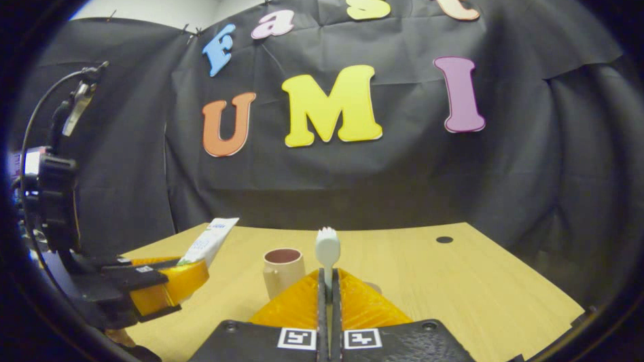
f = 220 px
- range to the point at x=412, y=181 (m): 0.684
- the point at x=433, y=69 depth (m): 0.587
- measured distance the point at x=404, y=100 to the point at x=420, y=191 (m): 0.351
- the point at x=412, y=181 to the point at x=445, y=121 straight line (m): 0.251
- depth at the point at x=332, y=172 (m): 0.762
